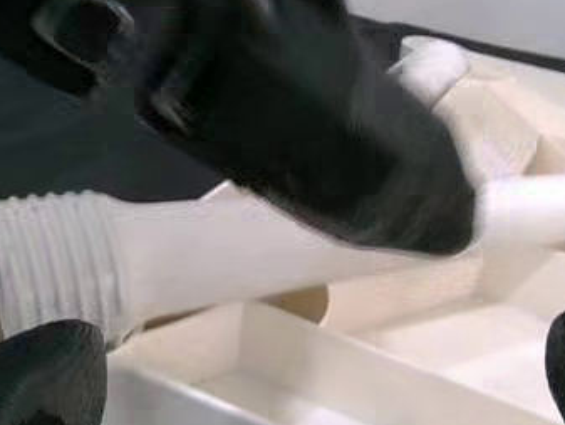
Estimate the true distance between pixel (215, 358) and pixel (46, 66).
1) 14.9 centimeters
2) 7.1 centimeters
1
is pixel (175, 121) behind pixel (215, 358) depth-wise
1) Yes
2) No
2
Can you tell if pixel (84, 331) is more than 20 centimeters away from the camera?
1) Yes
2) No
2
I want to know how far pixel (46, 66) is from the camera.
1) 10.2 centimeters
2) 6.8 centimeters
1
